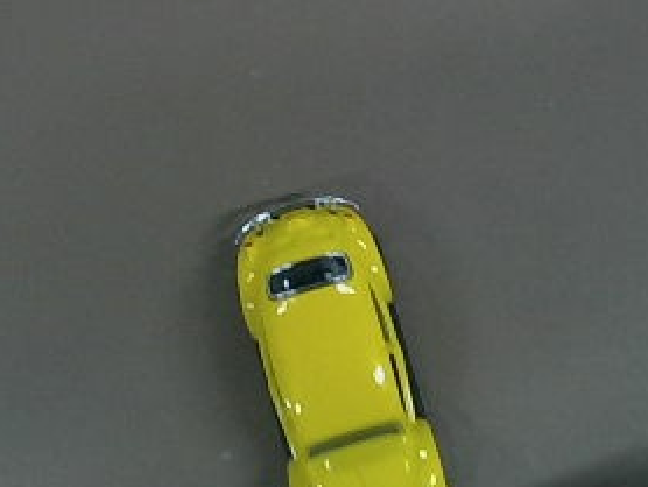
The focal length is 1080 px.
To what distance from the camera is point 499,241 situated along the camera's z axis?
33.8cm

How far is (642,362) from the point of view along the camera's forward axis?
1.105 ft

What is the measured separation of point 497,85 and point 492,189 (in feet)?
0.110

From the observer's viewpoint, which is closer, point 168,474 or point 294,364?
point 294,364

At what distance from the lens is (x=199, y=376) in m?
0.342

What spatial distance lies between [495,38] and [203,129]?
9.7 cm

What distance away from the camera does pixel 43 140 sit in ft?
1.127

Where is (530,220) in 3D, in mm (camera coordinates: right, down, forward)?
(65, -7, 337)

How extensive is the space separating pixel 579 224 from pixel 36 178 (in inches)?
6.75

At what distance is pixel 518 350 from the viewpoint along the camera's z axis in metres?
0.338

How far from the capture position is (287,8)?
1.125ft

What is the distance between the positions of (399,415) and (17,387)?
11.9 cm

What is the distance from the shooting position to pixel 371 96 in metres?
0.340

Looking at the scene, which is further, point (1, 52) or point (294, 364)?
point (1, 52)

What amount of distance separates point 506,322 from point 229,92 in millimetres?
114

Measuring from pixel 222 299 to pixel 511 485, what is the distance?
0.354 feet

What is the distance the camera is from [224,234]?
34.1cm

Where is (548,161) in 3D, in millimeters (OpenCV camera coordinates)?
(71, -26, 337)

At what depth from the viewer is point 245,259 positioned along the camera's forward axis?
33.0cm

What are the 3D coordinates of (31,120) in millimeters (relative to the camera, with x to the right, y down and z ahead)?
(-92, -39, 344)
